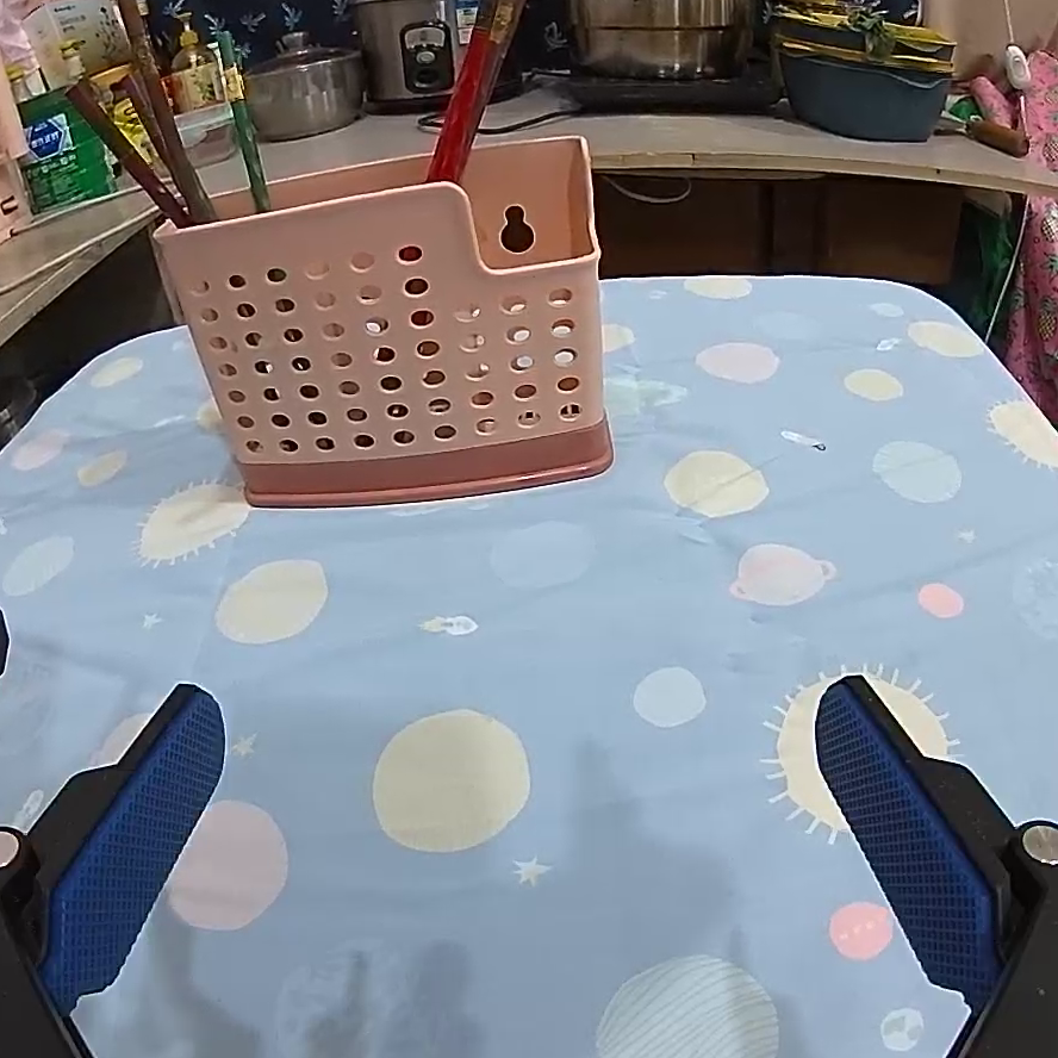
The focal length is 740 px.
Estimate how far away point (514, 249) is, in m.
0.338
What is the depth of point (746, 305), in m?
0.472
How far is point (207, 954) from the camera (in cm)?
18.2
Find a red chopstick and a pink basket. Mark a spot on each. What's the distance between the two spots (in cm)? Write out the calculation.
Red chopstick: at (447, 162), depth ≈ 28.8 cm
Pink basket: at (394, 334), depth ≈ 29.8 cm
Offset in the image plane ≈ 7.6 cm
Depth offset = 29.8 − 28.8 = 1.0 cm
Total distance = √(offset in the image plane² + depth offset²) = √(7.6² + 1.0²) = 7.7 cm
